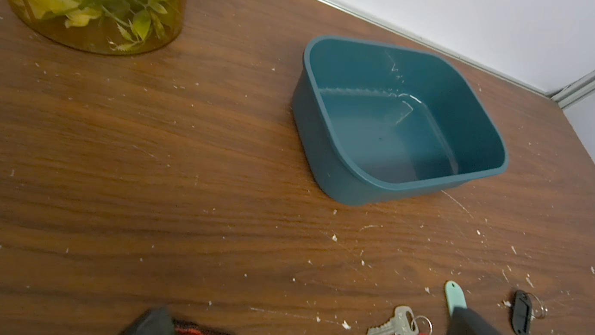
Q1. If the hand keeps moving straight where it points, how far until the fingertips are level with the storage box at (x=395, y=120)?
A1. 0.300 meters.

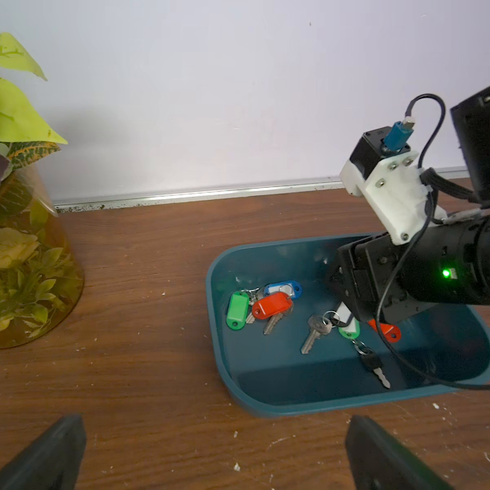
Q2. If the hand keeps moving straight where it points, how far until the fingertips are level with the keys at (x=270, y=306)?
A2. 0.206 meters.

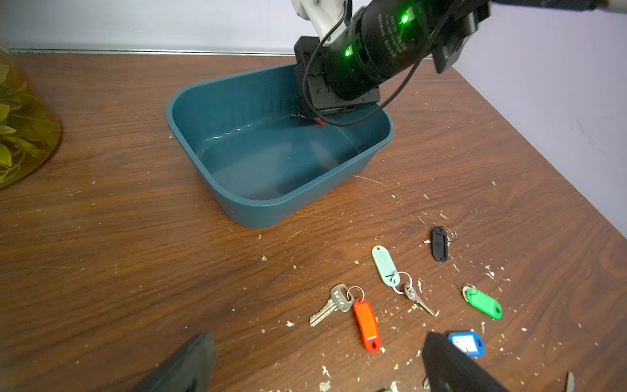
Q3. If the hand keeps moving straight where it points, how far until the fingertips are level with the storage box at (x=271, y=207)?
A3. 0.115 meters.

